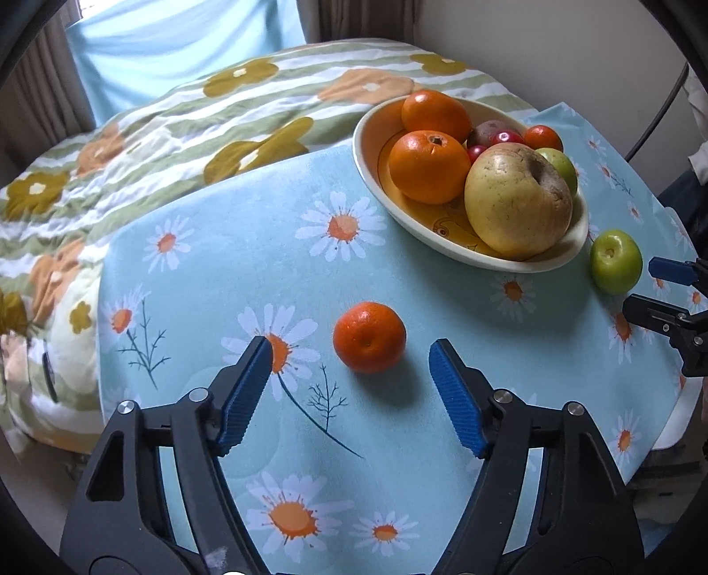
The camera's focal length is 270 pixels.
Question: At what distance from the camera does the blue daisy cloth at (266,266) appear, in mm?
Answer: 175 mm.

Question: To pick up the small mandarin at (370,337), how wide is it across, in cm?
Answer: 3.5 cm.

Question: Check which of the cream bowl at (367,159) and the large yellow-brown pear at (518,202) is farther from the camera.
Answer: The cream bowl.

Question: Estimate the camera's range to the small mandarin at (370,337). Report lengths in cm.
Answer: 12.3 cm.

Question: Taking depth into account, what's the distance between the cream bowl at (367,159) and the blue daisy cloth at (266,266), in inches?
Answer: 4.0 in.

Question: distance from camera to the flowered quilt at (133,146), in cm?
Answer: 56.0 cm.

